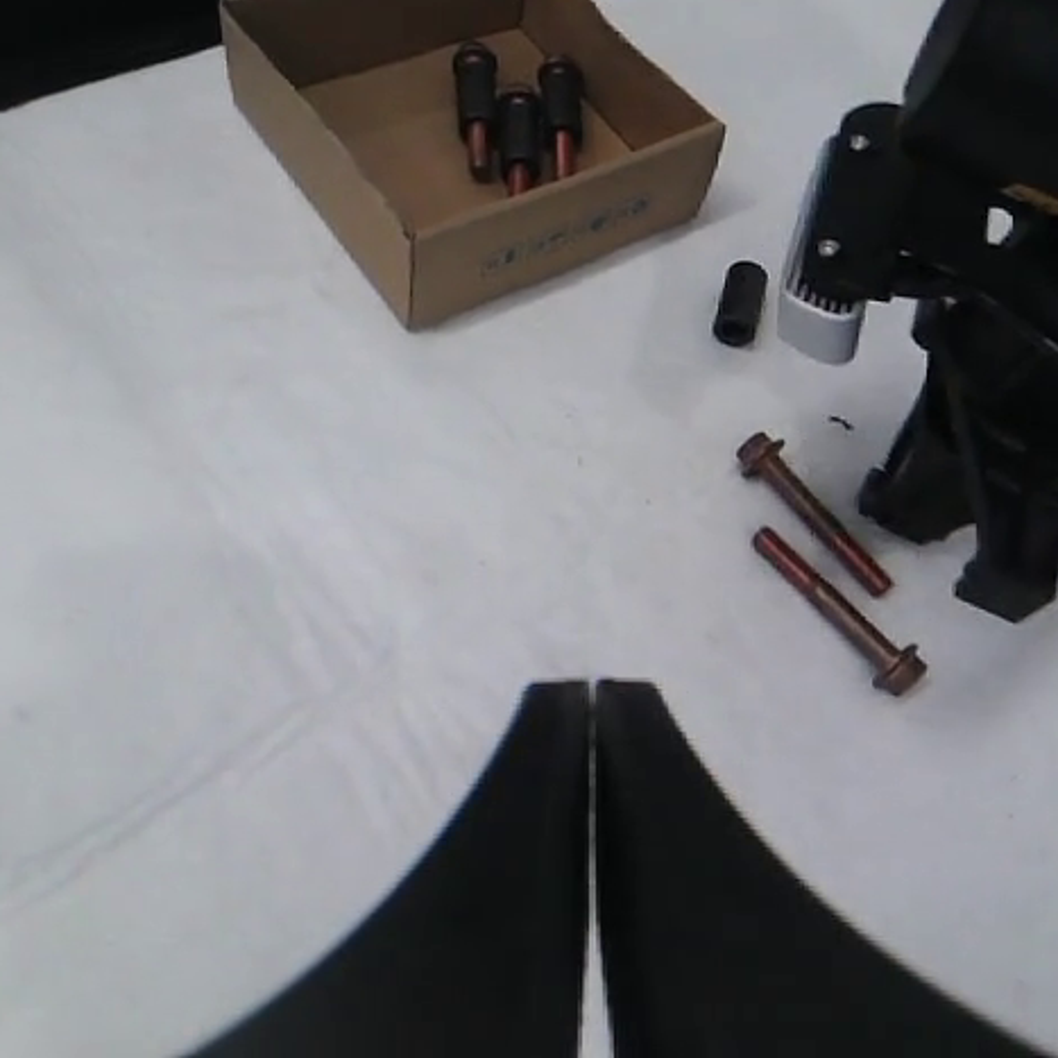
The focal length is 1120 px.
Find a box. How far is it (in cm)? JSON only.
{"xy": [535, 229], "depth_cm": 42.8}
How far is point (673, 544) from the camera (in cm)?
40.4
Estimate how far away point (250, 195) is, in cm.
46.1
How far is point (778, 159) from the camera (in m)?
0.526
